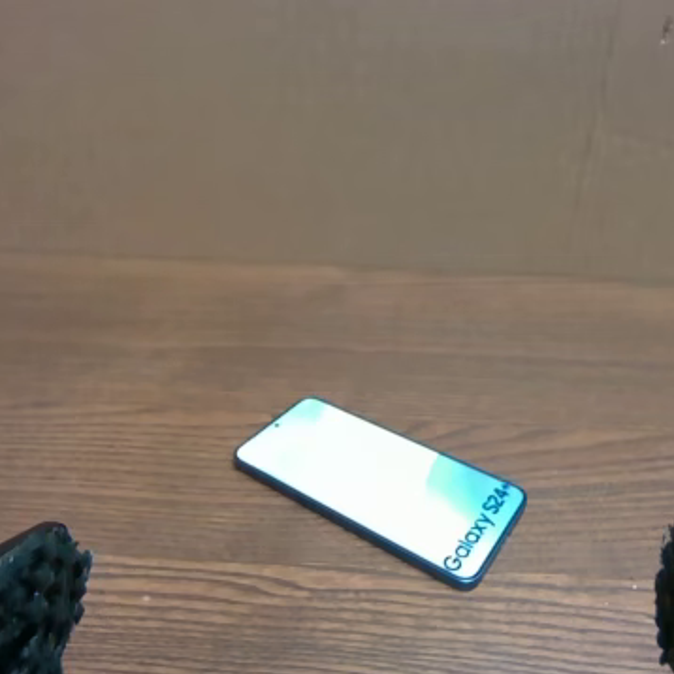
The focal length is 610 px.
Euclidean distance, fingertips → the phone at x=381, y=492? Distance from the claw tips to the phone at x=381, y=492 is estimated at 9.7 inches.
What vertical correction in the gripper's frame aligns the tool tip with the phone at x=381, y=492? For the arm to point straight at the phone at x=381, y=492, its up/down shift in the gripper's frame is 5.9 inches down.
